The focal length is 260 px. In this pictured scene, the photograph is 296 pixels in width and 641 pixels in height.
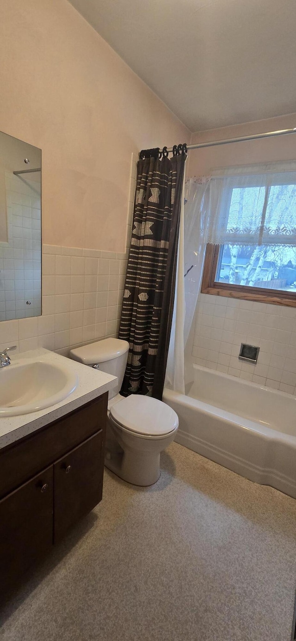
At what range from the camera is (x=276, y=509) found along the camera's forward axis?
1.50m

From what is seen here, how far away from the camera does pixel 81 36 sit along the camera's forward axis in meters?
1.29

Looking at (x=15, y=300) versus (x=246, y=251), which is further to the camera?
(x=246, y=251)

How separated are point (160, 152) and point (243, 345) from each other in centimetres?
163

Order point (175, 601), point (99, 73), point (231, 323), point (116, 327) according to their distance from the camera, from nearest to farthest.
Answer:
point (175, 601) < point (99, 73) < point (116, 327) < point (231, 323)

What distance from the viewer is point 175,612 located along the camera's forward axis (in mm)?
1029

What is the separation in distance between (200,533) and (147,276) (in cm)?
152

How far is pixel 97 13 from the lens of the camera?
1254mm

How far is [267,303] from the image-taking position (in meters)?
2.15

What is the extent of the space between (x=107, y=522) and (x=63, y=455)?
619mm

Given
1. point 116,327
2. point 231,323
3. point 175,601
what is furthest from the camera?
point 231,323

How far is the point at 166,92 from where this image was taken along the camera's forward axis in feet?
5.92

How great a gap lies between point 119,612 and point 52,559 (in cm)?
35

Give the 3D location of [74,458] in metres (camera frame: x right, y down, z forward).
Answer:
(-0.30, 0.56, 1.06)

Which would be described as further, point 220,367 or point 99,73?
point 220,367

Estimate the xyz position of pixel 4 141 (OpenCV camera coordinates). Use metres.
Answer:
(-0.59, -0.74, 1.08)

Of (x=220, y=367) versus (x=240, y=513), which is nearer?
(x=240, y=513)

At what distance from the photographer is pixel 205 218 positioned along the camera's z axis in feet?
6.84

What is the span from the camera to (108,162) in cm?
160

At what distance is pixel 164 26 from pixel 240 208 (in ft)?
3.71

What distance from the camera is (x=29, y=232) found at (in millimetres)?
1248

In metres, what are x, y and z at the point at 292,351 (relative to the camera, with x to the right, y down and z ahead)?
(1.15, 0.24, 2.08)

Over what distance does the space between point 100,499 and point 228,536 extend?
0.69m
